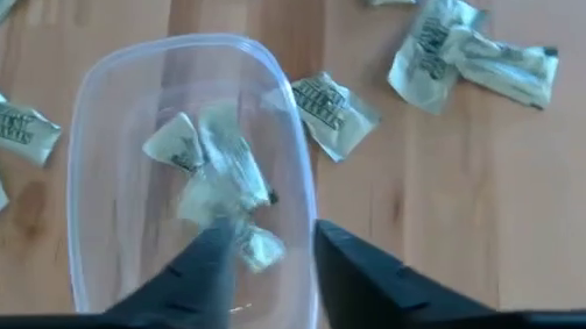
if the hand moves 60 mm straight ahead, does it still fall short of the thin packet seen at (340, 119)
Yes.
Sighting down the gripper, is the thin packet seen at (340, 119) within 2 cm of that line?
No.
